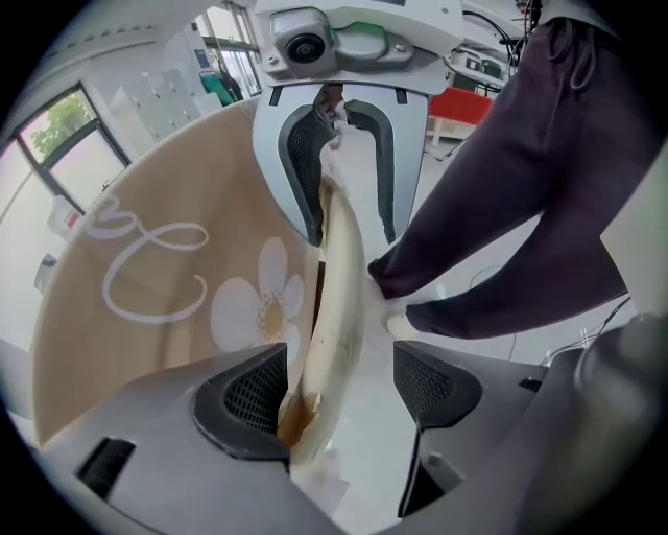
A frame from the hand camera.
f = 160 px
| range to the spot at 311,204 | 10.3cm |
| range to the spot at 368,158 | 146.4cm |
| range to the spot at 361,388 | 64.0cm |
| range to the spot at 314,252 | 31.2cm |
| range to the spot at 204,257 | 8.2cm |
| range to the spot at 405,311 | 74.6cm |
